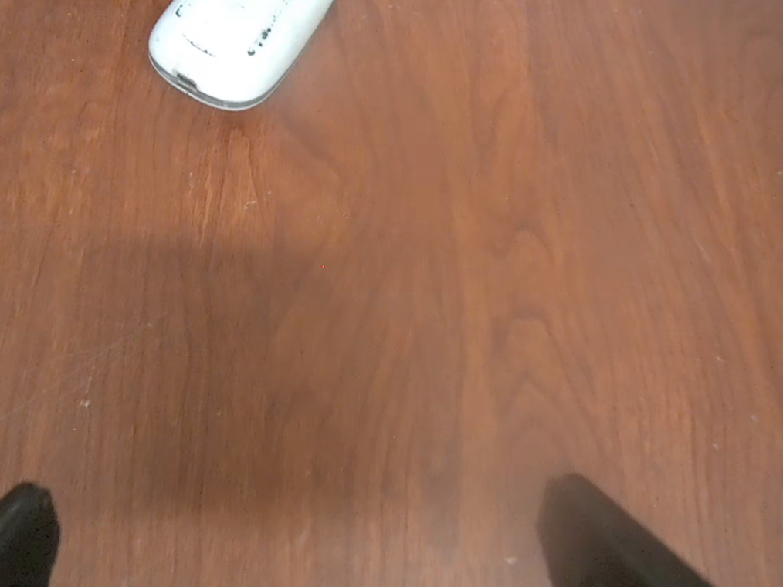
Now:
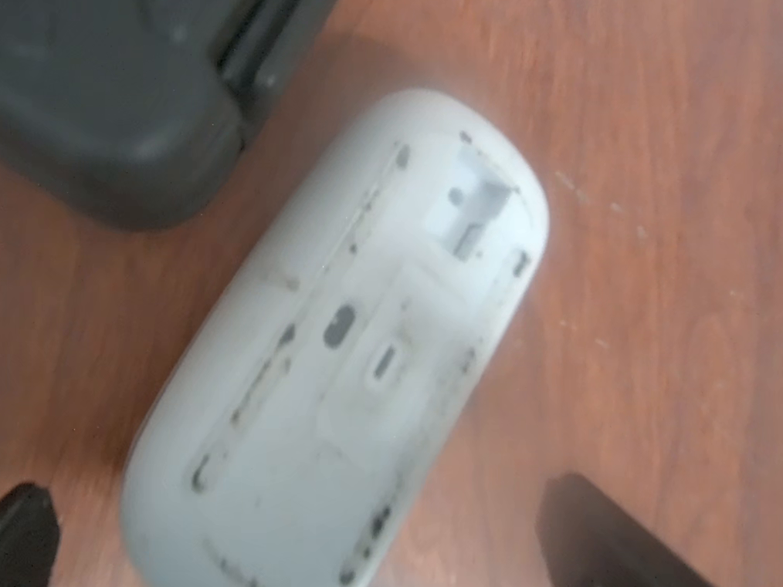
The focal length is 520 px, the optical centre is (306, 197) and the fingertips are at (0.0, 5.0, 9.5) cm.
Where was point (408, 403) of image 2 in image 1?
out of view
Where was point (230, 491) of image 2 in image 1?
[192, 16]
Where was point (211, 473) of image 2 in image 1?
[184, 11]
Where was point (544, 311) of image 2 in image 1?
[377, 0]
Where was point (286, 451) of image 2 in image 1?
[217, 4]
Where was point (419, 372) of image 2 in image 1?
out of view
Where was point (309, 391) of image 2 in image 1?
out of view
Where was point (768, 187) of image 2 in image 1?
out of view
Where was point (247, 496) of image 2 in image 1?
[200, 19]
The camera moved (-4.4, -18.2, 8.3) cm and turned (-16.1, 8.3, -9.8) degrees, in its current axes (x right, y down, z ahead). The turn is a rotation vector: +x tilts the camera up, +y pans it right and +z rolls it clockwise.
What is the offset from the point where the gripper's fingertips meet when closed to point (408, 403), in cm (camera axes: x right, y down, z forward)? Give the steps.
In image 1: out of view, so can't triangulate
Estimated depth ≈ 10.3 cm
Right of the camera ≈ 2.0 cm
Down from the camera ≈ 3.8 cm
From the fingertips = (right, down, depth) − fingertips = (2.0, 3.8, 10.3) − (0.0, 5.0, 9.5) = (2.0, -1.2, 0.8) cm
Would the fingertips close on that exact spot? maybe
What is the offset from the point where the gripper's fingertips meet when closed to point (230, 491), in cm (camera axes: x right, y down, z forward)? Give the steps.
In image 1: (192, 16)
Lens distortion: small
With the camera's turn undone = (192, 16) rotated by (16.1, -8.3, 9.8) degrees = (138, -213)
Parallax in y = -213 − 491 = -704 px
Pixels from centre = -213 − 197 = -410 px
Depth = (focal length × move down − pixels from centre × move ahead) ÷ parallax = (520 × (-18.2) − (-410) × 8.3) ÷ (-704) = (-9464 − (-3403)) ÷ (-704) = -6061 ÷ (-704) = 8.6 cm
Right of the camera ≈ -1.3 cm
Down from the camera ≈ 4.6 cm
From the fingertips = (right, down, depth) − fingertips = (-1.3, 4.6, 8.6) − (0.0, 5.0, 9.5) = (-1.3, -0.4, -0.9) cm
Would the fingertips close on that exact spot? yes
